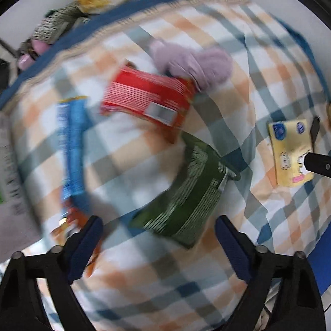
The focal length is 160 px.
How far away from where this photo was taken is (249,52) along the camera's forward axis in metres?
0.168

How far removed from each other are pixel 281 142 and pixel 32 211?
37.1 cm

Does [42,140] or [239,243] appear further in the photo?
[42,140]

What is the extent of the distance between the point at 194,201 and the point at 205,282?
0.138 meters

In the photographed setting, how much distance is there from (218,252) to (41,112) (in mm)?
317

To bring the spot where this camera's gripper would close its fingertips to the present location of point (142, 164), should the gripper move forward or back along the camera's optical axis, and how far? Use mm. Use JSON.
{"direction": "forward", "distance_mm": 42}

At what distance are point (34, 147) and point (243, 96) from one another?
0.298 metres

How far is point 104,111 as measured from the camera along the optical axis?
0.552 feet

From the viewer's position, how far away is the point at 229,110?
0.174 meters

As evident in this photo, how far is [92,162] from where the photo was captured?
0.557ft

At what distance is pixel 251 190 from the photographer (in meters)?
0.179

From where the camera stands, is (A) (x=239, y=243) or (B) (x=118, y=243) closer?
(A) (x=239, y=243)

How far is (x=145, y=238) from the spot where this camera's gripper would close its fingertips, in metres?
0.058

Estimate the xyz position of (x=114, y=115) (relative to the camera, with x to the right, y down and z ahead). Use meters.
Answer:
(-0.059, -0.060, 0.173)

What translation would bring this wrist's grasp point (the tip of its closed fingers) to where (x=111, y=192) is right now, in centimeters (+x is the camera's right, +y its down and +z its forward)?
(-5.5, -1.0, 3.9)

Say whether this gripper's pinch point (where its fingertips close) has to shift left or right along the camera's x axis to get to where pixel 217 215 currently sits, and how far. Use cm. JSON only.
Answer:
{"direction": "right", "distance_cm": 6.9}

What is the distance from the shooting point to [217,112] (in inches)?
6.80

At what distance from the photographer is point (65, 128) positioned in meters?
0.168

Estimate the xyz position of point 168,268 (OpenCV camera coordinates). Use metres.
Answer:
(0.005, 0.129, 0.166)

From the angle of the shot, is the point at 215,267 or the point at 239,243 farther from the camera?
the point at 215,267

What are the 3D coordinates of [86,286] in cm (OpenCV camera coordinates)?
(-11.4, 17.8, 15.7)

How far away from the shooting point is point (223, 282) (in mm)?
173

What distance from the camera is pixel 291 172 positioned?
16.0 centimetres

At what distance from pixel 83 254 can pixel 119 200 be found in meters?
0.099

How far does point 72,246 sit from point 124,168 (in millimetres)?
113
